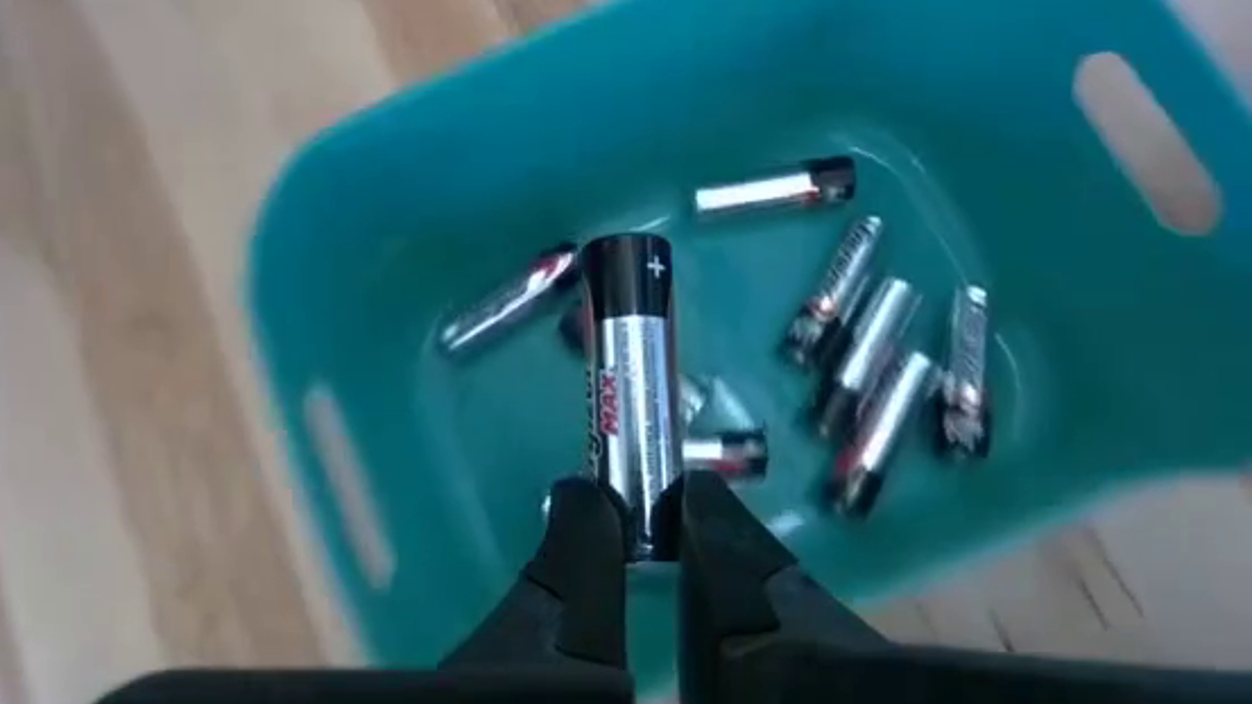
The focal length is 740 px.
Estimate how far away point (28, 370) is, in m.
0.248
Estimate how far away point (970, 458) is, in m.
0.213
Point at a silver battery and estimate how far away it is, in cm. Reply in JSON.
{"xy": [822, 320], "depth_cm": 22.0}
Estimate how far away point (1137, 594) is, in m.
0.204
